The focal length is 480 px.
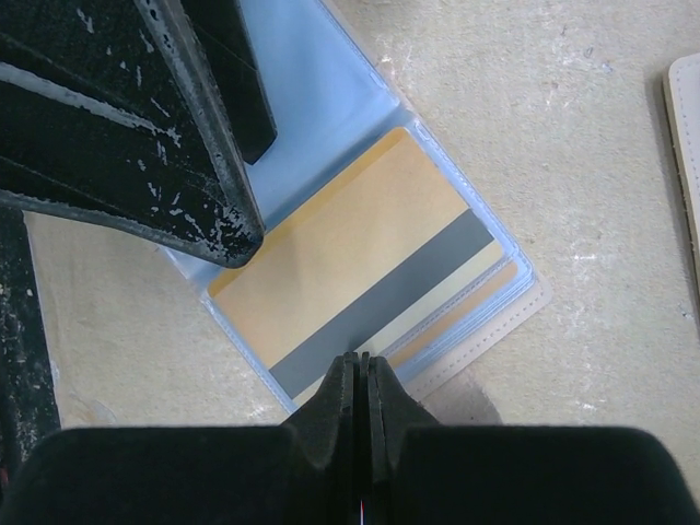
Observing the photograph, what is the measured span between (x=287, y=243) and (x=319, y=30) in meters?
0.072

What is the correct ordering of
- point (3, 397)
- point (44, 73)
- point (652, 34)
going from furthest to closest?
point (3, 397), point (652, 34), point (44, 73)

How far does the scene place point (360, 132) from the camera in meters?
0.161

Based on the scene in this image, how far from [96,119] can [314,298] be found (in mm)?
88

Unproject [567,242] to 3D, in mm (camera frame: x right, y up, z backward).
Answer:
(77, 7, -165)

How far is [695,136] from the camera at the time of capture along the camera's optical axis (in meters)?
0.153

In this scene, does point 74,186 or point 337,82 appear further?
point 337,82

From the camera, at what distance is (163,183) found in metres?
0.095

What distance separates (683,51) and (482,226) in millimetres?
94

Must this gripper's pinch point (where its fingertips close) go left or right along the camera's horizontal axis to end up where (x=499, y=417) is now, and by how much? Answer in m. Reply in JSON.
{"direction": "right", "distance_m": 0.052}

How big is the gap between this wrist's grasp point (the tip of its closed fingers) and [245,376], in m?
0.055

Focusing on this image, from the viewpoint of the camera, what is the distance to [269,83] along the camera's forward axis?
163mm

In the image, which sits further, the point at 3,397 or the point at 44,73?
the point at 3,397

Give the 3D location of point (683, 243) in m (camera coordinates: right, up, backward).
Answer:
(0.118, 0.007, -0.162)

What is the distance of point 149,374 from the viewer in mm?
183

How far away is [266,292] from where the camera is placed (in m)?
0.160

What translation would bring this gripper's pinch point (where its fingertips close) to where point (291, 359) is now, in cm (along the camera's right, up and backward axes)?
(-2.3, 0.5, -1.4)

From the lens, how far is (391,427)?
0.084 meters

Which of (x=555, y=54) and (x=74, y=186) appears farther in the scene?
(x=555, y=54)

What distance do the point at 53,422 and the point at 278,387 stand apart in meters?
0.100

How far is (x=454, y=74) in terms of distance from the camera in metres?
0.164

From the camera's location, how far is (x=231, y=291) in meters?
0.162

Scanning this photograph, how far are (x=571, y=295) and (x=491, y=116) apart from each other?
7.0 centimetres

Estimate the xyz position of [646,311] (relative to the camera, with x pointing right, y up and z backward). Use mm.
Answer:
(107, -18, -165)

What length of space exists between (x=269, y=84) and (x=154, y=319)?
0.315ft

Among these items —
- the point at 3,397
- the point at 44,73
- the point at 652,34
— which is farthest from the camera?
the point at 3,397

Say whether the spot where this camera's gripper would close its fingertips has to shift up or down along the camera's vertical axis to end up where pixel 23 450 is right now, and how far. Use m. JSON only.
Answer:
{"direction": "down", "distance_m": 0.037}
